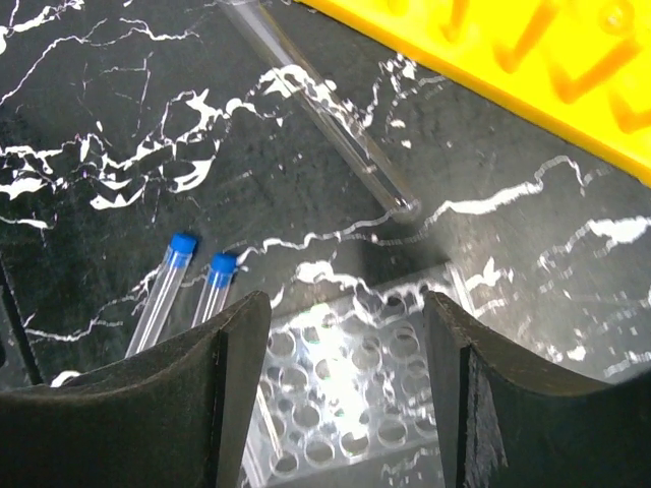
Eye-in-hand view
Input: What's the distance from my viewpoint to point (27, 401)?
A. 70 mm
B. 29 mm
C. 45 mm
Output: C. 45 mm
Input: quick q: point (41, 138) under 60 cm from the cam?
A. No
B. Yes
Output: B. Yes
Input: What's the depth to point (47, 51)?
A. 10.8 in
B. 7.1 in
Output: A. 10.8 in
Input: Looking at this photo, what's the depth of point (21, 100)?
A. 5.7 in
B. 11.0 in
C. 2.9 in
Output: B. 11.0 in
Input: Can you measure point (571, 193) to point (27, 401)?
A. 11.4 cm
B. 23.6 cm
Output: B. 23.6 cm
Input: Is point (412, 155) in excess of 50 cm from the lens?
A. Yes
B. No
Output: B. No
